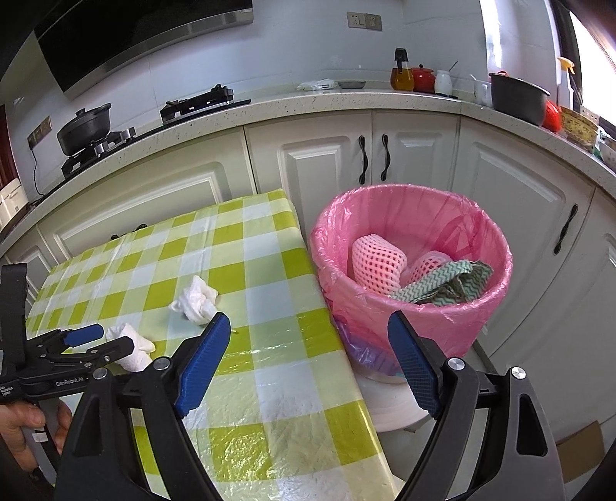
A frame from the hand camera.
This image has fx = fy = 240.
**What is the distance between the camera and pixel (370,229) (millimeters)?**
Estimated at 375 millimeters.

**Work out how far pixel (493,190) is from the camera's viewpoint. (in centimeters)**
Pixel (493,190) sits about 48.9 centimeters away.

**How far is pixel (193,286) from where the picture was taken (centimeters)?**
The depth is 25.4 centimeters.

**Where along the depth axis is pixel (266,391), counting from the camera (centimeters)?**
Its depth is about 20.0 centimeters.

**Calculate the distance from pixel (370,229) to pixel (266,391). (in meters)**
Around 0.283 meters, point to point.

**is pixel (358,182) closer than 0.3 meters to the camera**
No

